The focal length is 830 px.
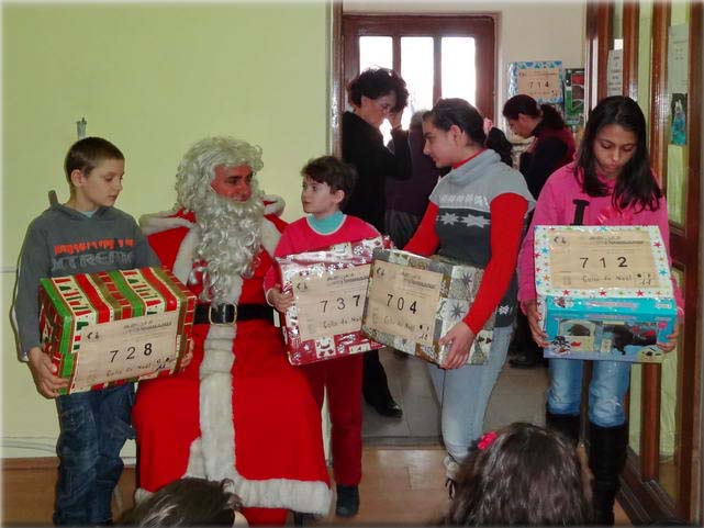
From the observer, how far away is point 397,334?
2.41 meters

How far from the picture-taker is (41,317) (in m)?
2.47

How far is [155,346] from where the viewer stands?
2.42 meters

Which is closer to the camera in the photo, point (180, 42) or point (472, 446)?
point (472, 446)

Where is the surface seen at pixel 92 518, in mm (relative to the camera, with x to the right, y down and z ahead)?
(-831, 817, 2664)

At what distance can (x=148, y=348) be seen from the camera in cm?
241

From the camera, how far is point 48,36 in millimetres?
3131

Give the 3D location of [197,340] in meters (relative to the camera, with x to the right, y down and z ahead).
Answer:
(-0.51, 0.26, 2.76)

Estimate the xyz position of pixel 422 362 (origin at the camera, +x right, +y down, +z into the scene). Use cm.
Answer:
(43, 61, 514)

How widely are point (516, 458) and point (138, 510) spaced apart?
24.8 inches

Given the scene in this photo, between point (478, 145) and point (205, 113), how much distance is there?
1218 millimetres

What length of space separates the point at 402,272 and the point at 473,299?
0.72 feet

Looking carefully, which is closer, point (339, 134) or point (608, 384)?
point (608, 384)

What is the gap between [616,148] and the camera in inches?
93.3

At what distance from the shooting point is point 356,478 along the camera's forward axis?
2.94 m

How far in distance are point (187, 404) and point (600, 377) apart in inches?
49.3

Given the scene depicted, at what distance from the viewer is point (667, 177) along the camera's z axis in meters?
2.80

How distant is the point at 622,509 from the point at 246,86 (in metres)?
2.10

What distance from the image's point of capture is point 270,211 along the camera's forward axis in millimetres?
2963

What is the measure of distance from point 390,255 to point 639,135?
2.60 ft

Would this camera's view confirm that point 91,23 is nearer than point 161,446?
No
